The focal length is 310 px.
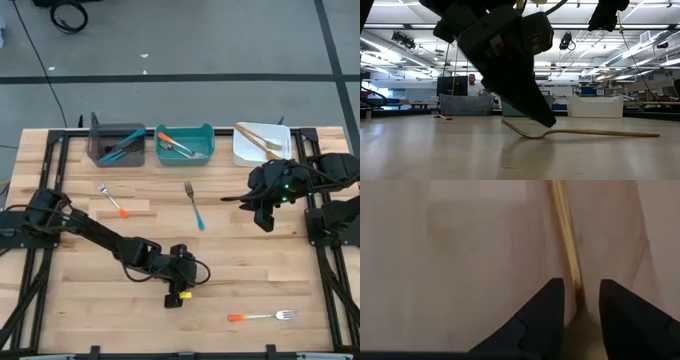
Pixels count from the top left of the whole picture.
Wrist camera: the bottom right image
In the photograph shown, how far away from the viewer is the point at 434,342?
115mm

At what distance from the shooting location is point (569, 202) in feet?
0.434

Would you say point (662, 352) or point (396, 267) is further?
point (396, 267)

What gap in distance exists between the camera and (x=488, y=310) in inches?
4.67

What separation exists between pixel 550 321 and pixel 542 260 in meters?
0.054

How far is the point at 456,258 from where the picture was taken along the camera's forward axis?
4.84 inches

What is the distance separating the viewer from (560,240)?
0.128m

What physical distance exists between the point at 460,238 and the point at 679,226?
0.097m

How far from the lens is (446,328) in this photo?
0.116m

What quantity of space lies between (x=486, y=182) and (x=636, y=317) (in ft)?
0.287

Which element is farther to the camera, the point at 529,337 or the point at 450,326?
the point at 450,326

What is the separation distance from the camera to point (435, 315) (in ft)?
0.385

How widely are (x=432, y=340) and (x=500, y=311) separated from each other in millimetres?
25

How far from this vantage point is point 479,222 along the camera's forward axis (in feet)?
0.418

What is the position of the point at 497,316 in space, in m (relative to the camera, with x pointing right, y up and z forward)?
(-0.008, -0.017, 0.118)

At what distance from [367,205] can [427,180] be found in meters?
0.024

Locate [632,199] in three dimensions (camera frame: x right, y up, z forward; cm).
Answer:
(5.2, 3.2, 13.5)

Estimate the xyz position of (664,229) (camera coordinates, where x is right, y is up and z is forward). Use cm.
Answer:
(6.5, 1.8, 13.2)

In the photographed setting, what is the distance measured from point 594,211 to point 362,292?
9.5 centimetres

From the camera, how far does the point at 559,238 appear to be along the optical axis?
128 mm

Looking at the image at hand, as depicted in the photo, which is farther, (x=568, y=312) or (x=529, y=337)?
(x=568, y=312)
